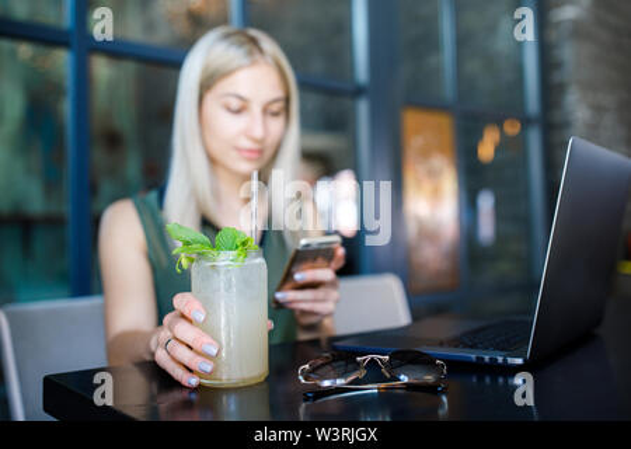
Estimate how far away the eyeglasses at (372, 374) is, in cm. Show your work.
Edge pixels: (297, 376), (447, 367)
True size ≈ 15.5 cm
Apparent size = √((447 − 297)² + (376 − 367)²) = 150 px
Focal length ≈ 550 px
Distance = focal length × true size ÷ apparent size = 550 × 15.5 ÷ 150 = 56.8 cm
